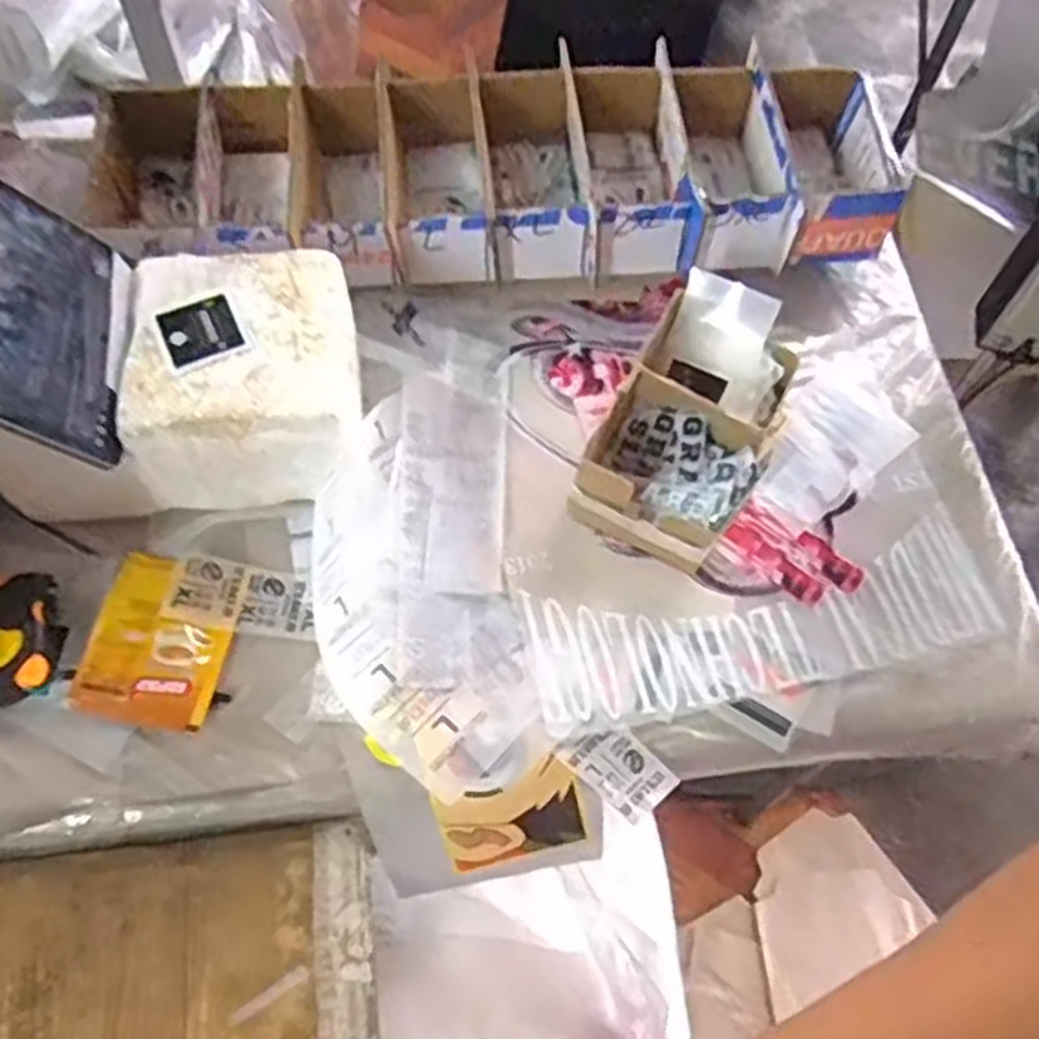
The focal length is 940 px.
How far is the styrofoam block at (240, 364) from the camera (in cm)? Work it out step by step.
Endpoints: (238, 253), (238, 509)
Real size ~ 17.3 cm
Size in pixels = 509 - 253 = 256 px
Distance = focal length * real size / size in pixels = 940 * 17.3 / 256 = 63.5 cm
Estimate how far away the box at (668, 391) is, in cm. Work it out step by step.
Endpoints: (787, 352), (662, 562)
Real size ~ 17.3 cm
Size in pixels = sqrt((787 - 662)**2 + (562 - 352)**2) = 244 px
Distance = focal length * real size / size in pixels = 940 * 17.3 / 244 = 66.6 cm
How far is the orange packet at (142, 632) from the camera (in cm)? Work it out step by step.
Endpoints: (177, 559), (129, 725)
Real size ~ 11.1 cm
Size in pixels = sqrt((177 - 129)**2 + (725 - 559)**2) = 173 px
Distance = focal length * real size / size in pixels = 940 * 11.1 / 173 = 60.3 cm
